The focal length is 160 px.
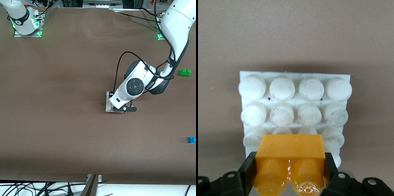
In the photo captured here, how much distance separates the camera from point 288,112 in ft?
0.595

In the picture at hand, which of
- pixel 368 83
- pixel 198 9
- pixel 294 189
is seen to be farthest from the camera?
pixel 368 83

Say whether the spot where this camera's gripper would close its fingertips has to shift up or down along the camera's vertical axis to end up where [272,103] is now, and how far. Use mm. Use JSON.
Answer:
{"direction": "up", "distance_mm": 57}

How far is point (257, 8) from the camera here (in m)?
0.168

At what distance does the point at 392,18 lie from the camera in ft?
0.588

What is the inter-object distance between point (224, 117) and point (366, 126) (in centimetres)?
19.4

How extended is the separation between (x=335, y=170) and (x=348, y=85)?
0.096 meters

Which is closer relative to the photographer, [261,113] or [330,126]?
[261,113]

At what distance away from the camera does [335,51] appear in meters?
0.187

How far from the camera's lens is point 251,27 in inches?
6.83

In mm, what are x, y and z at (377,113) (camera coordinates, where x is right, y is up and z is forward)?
(114, -22, 216)

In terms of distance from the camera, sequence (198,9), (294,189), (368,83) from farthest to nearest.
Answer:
(368,83) > (198,9) > (294,189)

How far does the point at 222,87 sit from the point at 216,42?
0.051 m

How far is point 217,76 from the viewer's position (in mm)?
187

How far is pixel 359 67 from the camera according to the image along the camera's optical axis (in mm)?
195

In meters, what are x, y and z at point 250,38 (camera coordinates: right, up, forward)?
(-0.050, 0.065, 0.177)

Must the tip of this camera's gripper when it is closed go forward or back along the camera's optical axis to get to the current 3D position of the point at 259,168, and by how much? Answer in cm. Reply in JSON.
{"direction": "back", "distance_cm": 2.8}

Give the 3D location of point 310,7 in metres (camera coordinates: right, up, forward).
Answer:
(0.015, 0.098, 0.171)

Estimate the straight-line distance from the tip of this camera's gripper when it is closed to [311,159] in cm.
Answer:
3.6

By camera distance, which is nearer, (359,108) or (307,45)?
(307,45)

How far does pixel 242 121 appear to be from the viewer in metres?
0.180

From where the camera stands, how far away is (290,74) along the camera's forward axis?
0.616ft

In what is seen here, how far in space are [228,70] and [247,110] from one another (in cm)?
5.3

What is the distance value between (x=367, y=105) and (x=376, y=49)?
7.3cm

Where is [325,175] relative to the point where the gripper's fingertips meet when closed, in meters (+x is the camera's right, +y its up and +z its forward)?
(0.030, -0.001, -0.032)

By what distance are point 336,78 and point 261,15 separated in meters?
0.107

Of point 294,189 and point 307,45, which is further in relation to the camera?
point 307,45
